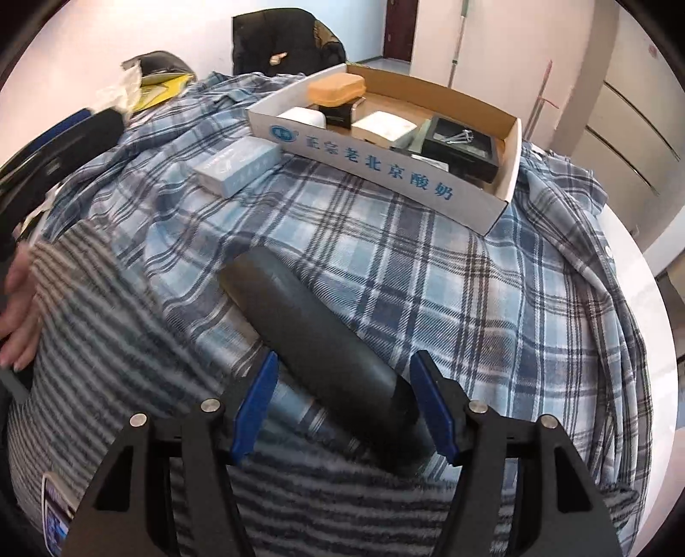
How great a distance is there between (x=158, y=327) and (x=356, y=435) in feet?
0.375

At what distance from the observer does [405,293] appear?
0.494 ft

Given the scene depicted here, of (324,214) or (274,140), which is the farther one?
(274,140)

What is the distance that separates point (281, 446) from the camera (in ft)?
0.305

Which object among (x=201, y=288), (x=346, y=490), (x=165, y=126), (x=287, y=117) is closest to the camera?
(x=346, y=490)

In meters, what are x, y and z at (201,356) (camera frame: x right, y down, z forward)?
(-0.073, 0.036, 0.120)

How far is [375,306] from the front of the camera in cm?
14.6

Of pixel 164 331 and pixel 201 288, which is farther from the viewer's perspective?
pixel 201 288

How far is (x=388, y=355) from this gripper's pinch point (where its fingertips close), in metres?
0.023

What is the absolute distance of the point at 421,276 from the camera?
0.157 metres

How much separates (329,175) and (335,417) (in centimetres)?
17.8

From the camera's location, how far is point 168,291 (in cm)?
14.2

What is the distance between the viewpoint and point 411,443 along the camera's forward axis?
0.096 metres

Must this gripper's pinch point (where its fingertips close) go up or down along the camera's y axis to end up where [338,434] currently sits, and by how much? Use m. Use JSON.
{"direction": "down", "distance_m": 0.032}

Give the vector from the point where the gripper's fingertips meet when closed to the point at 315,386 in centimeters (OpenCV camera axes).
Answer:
(-1.2, 0.8, -1.8)

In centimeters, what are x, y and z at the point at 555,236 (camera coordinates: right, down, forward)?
(18.8, -4.4, 17.1)

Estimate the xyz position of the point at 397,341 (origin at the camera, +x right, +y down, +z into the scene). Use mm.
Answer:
(30, 29, 135)

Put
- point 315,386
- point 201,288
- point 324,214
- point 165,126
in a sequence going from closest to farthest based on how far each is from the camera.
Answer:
point 315,386
point 201,288
point 324,214
point 165,126

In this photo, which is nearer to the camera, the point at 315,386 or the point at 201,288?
the point at 315,386

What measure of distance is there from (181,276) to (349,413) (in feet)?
0.450

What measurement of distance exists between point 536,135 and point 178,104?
167.6 cm

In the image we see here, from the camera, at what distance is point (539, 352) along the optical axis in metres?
0.131

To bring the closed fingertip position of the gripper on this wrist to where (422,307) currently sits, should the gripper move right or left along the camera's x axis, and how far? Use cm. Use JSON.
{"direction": "right", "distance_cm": 4.6}

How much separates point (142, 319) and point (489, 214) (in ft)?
0.751

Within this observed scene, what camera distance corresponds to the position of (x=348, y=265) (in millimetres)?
160

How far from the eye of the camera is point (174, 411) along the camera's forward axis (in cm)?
9.2

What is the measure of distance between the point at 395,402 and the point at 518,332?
0.092 m
